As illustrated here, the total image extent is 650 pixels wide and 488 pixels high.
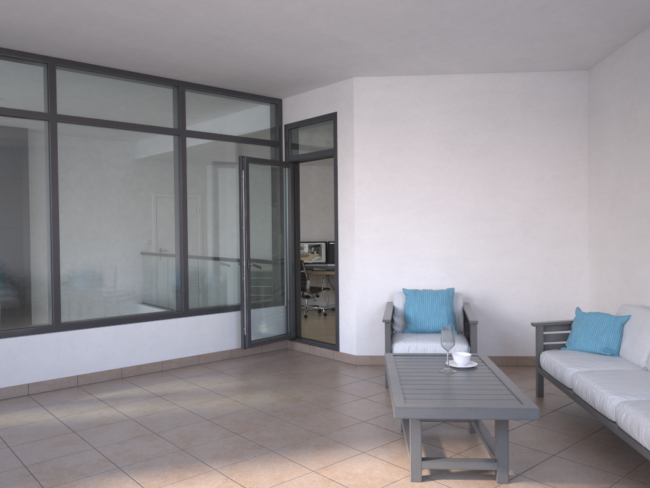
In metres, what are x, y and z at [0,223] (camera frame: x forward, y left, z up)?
(4.67, 2.69, 0.17)

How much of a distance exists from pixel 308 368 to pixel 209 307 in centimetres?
127

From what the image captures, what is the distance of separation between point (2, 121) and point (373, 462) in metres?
3.99

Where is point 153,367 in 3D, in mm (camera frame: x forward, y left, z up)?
(5494, 1670, -1205)

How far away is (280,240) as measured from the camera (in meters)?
6.32

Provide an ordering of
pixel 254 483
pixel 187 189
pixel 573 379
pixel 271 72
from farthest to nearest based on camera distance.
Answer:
1. pixel 187 189
2. pixel 271 72
3. pixel 573 379
4. pixel 254 483

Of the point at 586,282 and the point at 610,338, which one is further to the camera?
the point at 586,282

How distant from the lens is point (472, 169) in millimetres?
5584

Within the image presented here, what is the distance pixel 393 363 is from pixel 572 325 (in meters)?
1.67

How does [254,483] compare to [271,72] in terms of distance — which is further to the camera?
[271,72]

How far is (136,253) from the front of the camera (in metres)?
5.43

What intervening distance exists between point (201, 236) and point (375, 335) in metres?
2.07

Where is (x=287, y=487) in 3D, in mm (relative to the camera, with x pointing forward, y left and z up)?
(2979, 197, -1288)

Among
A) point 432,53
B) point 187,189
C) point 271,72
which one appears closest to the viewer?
point 432,53

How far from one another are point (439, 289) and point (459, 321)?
1.52 ft

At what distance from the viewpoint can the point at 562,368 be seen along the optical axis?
158 inches

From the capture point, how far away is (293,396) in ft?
15.3

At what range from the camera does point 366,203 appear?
18.6 feet

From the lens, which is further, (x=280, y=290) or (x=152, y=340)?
(x=280, y=290)

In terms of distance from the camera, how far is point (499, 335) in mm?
5599

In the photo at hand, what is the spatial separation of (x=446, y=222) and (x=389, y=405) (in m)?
2.04

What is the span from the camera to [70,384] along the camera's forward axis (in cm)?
499

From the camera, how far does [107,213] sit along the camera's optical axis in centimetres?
525
